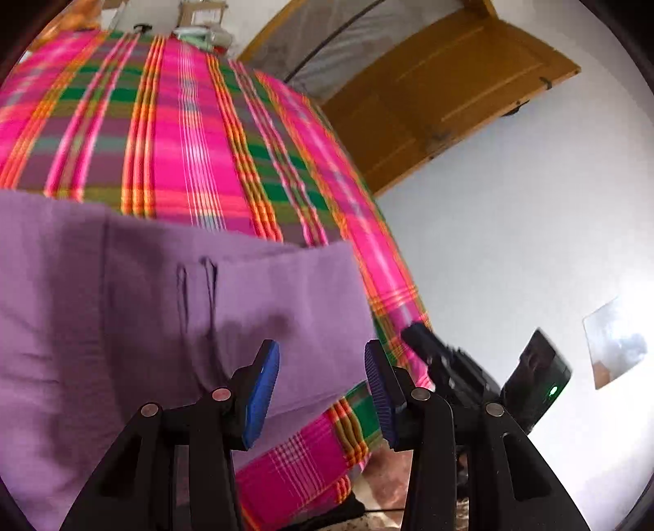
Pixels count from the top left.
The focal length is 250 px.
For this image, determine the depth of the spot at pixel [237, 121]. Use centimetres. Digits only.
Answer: 29.7
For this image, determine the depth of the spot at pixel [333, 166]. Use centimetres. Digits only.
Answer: 45.2
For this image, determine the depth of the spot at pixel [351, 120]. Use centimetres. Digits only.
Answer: 140.1
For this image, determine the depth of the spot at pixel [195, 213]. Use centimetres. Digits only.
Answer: 19.6
